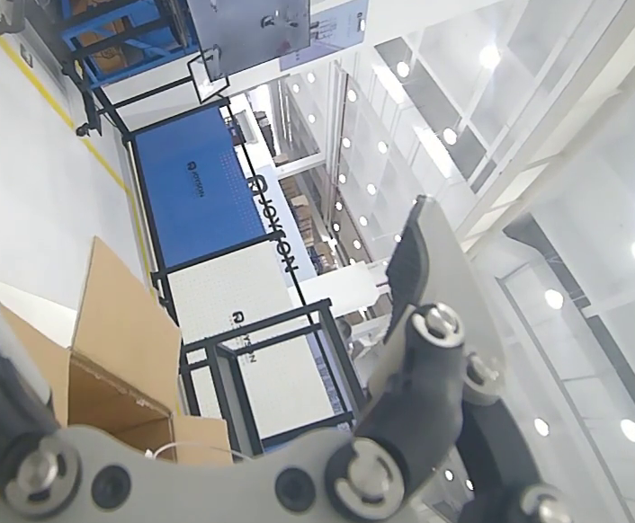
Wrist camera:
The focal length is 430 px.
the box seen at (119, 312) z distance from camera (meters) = 0.4
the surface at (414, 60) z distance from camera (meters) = 5.8
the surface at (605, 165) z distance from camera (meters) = 5.7
